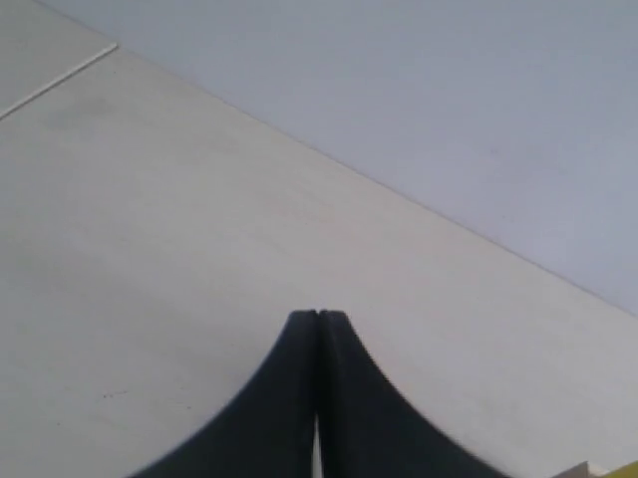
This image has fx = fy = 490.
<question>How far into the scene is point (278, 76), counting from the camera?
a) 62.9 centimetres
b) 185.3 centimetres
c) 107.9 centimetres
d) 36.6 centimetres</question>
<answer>a)</answer>
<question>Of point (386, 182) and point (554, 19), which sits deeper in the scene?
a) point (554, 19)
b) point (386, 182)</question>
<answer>b)</answer>
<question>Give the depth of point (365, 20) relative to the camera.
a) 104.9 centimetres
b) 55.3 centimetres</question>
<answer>b)</answer>
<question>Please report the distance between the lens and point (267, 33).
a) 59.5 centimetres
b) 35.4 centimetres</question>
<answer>a)</answer>
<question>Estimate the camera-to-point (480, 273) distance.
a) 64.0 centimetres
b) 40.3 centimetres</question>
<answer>a)</answer>
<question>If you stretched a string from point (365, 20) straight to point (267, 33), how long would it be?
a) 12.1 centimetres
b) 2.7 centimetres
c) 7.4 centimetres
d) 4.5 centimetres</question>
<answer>a)</answer>
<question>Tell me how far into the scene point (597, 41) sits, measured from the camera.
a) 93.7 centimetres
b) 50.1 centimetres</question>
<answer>b)</answer>
